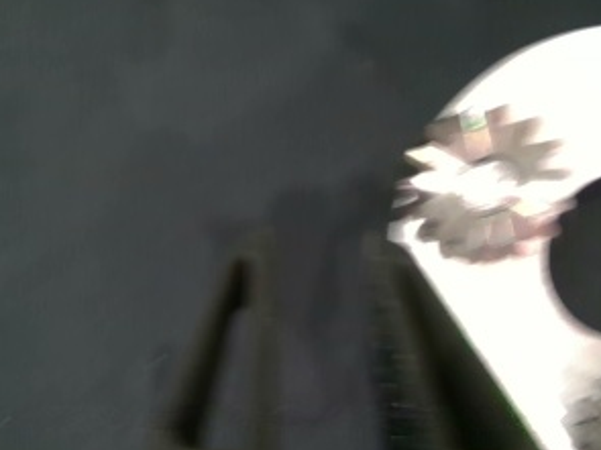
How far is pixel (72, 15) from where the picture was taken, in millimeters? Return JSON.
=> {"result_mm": 200}
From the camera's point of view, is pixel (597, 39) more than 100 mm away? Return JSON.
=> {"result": true}
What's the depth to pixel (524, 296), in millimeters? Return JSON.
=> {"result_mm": 198}
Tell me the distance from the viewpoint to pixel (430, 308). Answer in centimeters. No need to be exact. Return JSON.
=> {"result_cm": 11}
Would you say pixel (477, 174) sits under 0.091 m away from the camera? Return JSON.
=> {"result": false}
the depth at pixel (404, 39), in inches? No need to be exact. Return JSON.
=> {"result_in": 8}
